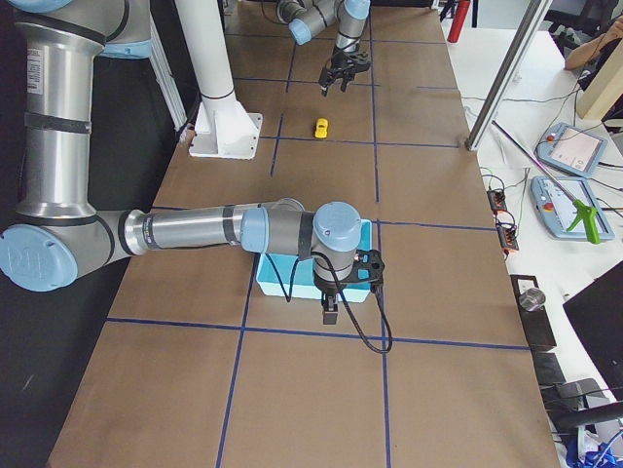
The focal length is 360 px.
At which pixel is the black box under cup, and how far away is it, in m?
(537, 329), 1.060 m
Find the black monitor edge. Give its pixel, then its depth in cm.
(595, 313), 90.5 cm
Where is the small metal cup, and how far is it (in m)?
(532, 298), 1.088 m
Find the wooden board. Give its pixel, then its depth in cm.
(604, 88), 160.0 cm
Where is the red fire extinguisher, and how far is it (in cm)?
(460, 14), 199.1 cm
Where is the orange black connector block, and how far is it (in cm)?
(507, 233), 128.8 cm
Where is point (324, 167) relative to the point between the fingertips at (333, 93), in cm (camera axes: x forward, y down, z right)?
6.3, 26.2, -3.0
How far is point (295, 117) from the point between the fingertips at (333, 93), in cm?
28.0
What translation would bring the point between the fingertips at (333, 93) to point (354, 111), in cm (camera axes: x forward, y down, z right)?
26.0, -1.6, 11.1
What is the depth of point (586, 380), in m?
1.035
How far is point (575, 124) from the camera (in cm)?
169.0
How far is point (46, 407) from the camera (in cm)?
96.5
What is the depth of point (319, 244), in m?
0.568
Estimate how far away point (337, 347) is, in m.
0.993
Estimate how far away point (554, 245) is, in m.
1.306
